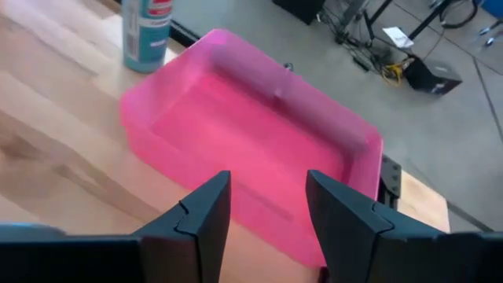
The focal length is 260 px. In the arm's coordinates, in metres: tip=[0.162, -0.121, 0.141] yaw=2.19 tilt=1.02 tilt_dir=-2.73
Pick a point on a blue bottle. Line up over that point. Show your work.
Blue bottle: at (147, 31)
Where the gripper would land: (206, 257)
Error right in the picture ≈ -0.098 m
Error up in the picture ≈ 0.205 m
Picture right, in the arm's axes = (cos(yaw), sin(yaw)) = (cos(2.19), sin(2.19)) = (-0.580, 0.814)
Picture up, in the arm's axes = (-sin(yaw), cos(yaw)) = (-0.814, -0.580)
Move = error right × picture right + error up × picture up = -0.098 × (-0.580, 0.814) + 0.205 × (-0.814, -0.580) = (-0.110, -0.199) m
New position = tip + move = (0.162, -0.121) + (-0.110, -0.199) = (0.052, -0.320) m
Length of the move = √((-0.110)² + (-0.199)²) = 0.227 m
Lined up before moving (within 0.02 m)? 0.227 ≥ 0.02, so no
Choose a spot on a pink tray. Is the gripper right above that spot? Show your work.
Pink tray: at (259, 149)
Where the gripper would land: (206, 257)
Error right in the picture ≈ 0.054 m
Error up in the picture ≈ 0.129 m
Picture right, in the arm's axes = (cos(yaw), sin(yaw)) = (cos(2.19), sin(2.19)) = (-0.580, 0.814)
Picture up, in the arm's axes = (-sin(yaw), cos(yaw)) = (-0.814, -0.580)
Move = error right × picture right + error up × picture up = 0.054 × (-0.580, 0.814) + 0.129 × (-0.814, -0.580) = (-0.136, -0.031) m
New position = tip + move = (0.162, -0.121) + (-0.136, -0.031) = (0.026, -0.152) m
Length of the move = √((-0.136)² + (-0.031)²) = 0.139 m
Lined up (within 0.02 m)? 0.139 ≥ 0.02, so no
